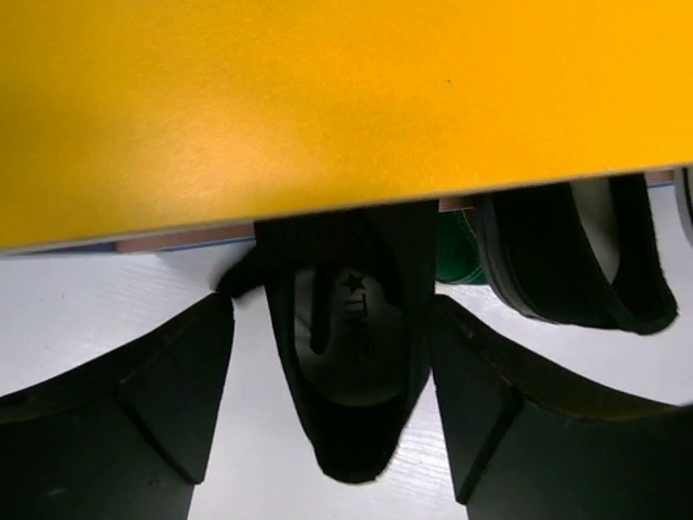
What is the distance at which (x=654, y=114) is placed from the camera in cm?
11.5

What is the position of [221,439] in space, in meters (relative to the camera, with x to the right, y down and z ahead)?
(-0.089, 0.128, 0.367)

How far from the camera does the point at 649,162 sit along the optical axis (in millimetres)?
115

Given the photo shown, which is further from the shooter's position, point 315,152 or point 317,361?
point 317,361

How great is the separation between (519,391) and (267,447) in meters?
0.33

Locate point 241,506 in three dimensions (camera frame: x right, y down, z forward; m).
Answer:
(-0.076, 0.177, 0.370)

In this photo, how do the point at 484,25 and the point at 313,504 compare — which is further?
the point at 313,504

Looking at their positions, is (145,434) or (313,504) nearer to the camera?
(145,434)

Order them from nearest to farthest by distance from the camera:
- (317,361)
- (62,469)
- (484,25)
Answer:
1. (62,469)
2. (484,25)
3. (317,361)

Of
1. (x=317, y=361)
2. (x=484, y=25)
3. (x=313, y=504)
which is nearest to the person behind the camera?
(x=484, y=25)

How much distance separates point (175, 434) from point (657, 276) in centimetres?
18.4

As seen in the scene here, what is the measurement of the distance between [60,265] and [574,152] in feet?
1.13

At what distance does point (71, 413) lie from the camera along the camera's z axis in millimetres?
67

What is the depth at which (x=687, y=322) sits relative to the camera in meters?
0.43

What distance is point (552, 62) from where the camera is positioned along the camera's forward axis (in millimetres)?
111

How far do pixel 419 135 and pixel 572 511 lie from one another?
7.4cm

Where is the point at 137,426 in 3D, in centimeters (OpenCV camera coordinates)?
(-3.5, 2.8, 8.5)

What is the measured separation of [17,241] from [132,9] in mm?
50

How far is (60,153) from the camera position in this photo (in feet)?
0.32

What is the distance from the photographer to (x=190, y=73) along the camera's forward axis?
101mm

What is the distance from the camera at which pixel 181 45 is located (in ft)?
0.33

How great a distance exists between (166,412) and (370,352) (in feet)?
0.37

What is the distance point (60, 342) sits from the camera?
350mm
